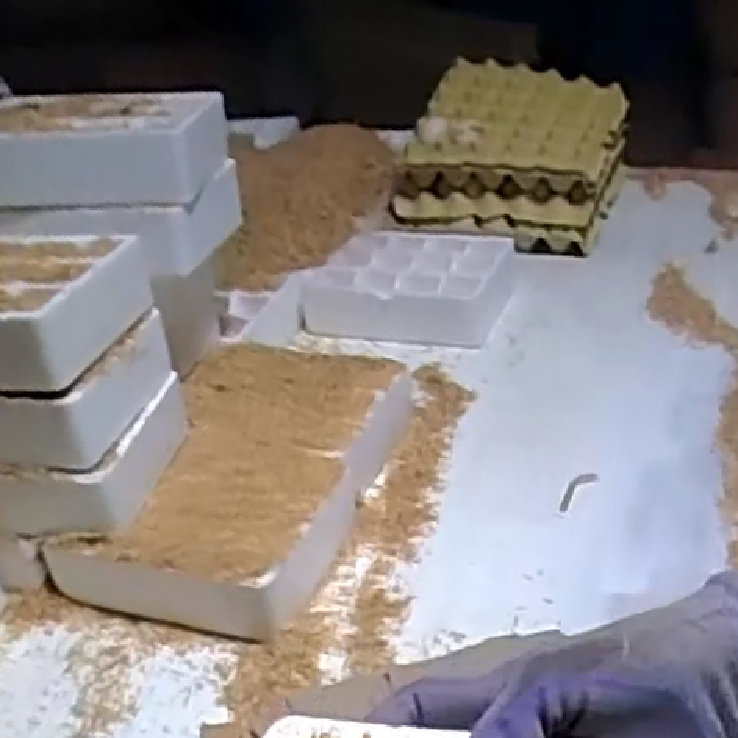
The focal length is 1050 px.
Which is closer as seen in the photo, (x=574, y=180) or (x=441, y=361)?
(x=441, y=361)

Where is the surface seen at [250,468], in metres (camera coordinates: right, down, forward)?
(-0.110, 0.093, 0.978)

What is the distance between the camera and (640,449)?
1.06 m

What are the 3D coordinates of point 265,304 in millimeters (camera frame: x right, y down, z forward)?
(-132, -82, 1346)

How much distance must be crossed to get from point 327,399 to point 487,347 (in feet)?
0.94

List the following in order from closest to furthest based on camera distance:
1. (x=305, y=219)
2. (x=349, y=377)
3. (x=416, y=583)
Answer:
(x=416, y=583)
(x=349, y=377)
(x=305, y=219)

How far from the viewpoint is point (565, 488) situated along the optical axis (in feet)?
3.38

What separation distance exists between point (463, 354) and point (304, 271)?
241 millimetres

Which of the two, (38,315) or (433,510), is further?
(433,510)

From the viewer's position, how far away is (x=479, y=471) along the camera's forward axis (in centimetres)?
107.1

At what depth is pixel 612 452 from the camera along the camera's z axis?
3.478ft

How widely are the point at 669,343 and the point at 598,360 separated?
0.10 meters

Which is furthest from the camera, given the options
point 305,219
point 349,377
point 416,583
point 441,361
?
point 305,219

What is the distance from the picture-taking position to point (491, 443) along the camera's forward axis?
1122 mm

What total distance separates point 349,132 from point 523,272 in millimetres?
345

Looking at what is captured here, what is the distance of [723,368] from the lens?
1.21 metres

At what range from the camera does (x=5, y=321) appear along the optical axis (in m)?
0.84

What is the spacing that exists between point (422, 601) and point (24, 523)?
361 mm

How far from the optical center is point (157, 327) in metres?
0.99

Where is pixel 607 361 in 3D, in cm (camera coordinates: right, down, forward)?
(27.8, -0.8, 121.6)

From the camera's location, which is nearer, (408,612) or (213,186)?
(408,612)

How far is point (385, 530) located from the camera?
1.00 meters

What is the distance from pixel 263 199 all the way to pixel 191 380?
0.36 metres
